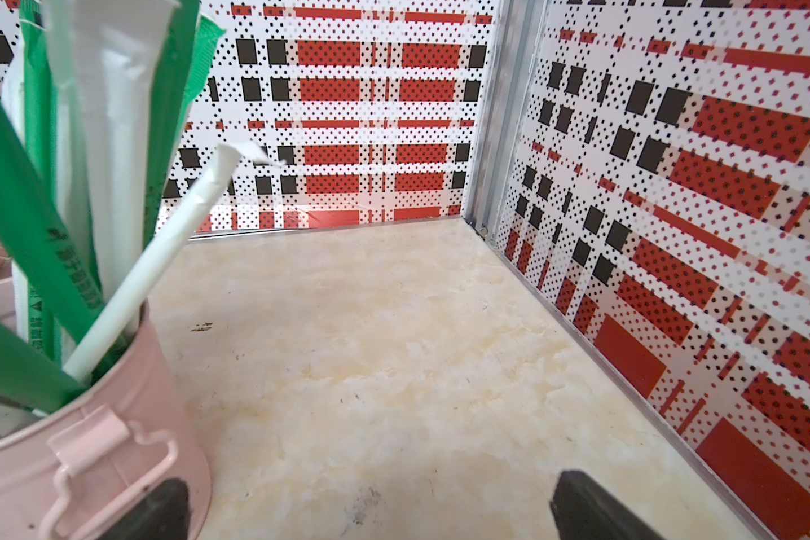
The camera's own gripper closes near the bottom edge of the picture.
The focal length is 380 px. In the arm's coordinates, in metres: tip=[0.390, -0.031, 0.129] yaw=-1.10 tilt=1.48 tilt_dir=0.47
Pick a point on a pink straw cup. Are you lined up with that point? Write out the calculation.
Pink straw cup: pixel (17, 477)
Spot straight below the gripper: below the image
Gap right in the image ≈ -0.104 m
Gap up in the image ≈ 0.014 m
Image right, in the arm's axes = (cos(yaw), sin(yaw)) = (cos(-1.10), sin(-1.10)) = (0.454, -0.891)
Image up, in the arm's axes = (-sin(yaw), cos(yaw)) = (0.891, 0.454)
Move = gap right * image right + gap up * image up = -0.104 * (0.454, -0.891) + 0.014 * (0.891, 0.454) = (-0.035, 0.099) m
New position = tip + move = (0.390, -0.031) + (-0.035, 0.099) = (0.355, 0.068) m
Length of the move = sqrt((-0.035)^2 + 0.099^2) = 0.105 m
Lined up (within 0.02 m)? 0.105 >= 0.02, so no
